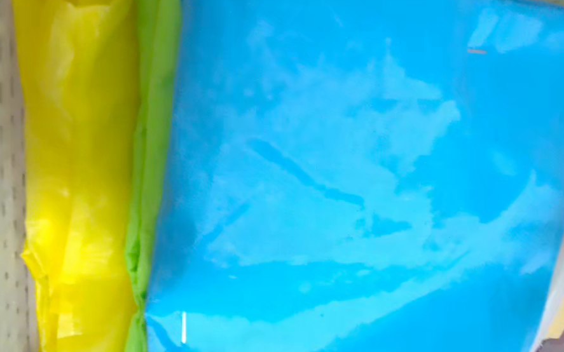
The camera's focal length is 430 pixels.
Can you tell me whether the spot at (x=383, y=52) or the spot at (x=434, y=111) is closer to the camera? Answer: The spot at (x=383, y=52).
How far does the camera sit from the spot at (x=327, y=264)? Answer in cm. Roughly is fine. Answer: 14 cm.
Give the depth of the spot at (x=219, y=74) relative to the camera. Answer in cm. Roughly is fine. Answer: 10 cm.
Tell me the distance from the viewpoint to the spot at (x=353, y=171). Answer in cm. Roughly is fine. Answer: 14 cm.
